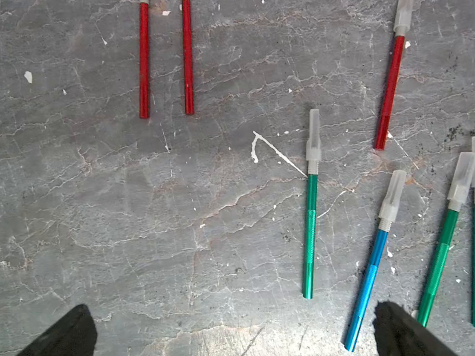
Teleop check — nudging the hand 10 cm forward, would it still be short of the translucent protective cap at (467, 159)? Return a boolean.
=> true
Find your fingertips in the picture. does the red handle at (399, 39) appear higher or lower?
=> The red handle at (399, 39) is higher in the picture.
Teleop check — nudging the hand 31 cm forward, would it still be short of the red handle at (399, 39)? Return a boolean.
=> false
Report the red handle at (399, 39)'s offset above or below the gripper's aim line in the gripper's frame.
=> It's 2.6 in up.
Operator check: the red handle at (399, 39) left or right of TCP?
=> Right, I think.
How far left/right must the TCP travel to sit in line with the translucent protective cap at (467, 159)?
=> Something like 7.6 in right.
